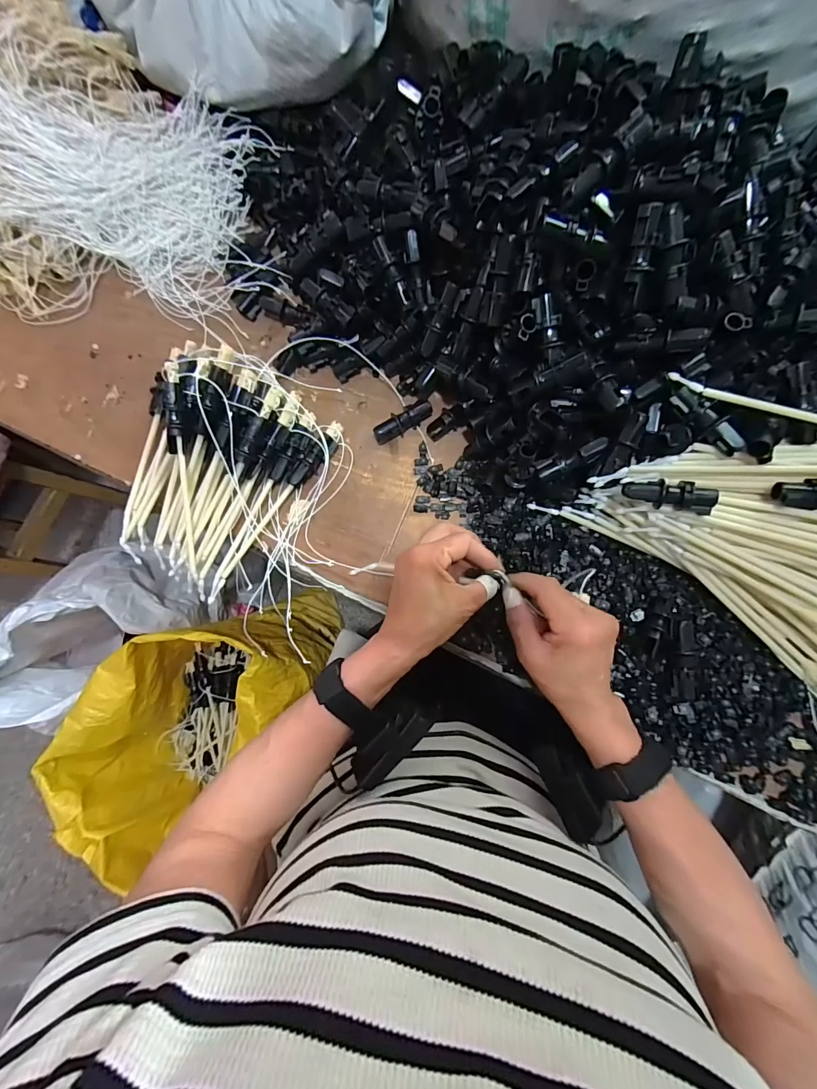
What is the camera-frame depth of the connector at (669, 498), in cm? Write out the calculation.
Opposite edges: (620, 488), (717, 502)
Actual span across the view: about 8.1 cm
Span in the image = sqrt((717 - 620)^2 + (502 - 488)^2) = 98 px
Focal length: about 420 px
Distance = focal length * actual span / span in the image = 420 * 8.1 / 98 = 34.7 cm
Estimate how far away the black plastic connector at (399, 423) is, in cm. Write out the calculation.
Opposite edges: (375, 439), (431, 406)
Actual span across the view: about 7.1 cm
Span in the image = sqrt((431 - 375)^2 + (439 - 406)^2) = 65 px
Distance = focal length * actual span / span in the image = 420 * 7.1 / 65 = 45.9 cm
